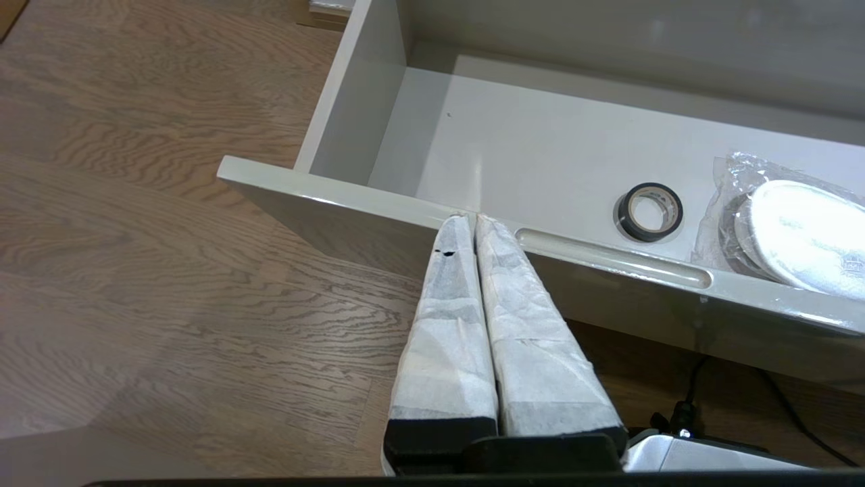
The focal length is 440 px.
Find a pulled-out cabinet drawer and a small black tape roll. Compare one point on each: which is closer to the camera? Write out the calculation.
Pulled-out cabinet drawer: pixel (470, 124), depth ~ 54.9 cm
Small black tape roll: pixel (656, 191), depth ~ 49.2 cm
Comparison: 49.2 < 54.9
Closer to the camera: small black tape roll
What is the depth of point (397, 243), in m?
0.37
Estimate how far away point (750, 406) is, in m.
0.79
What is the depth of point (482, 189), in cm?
52.4
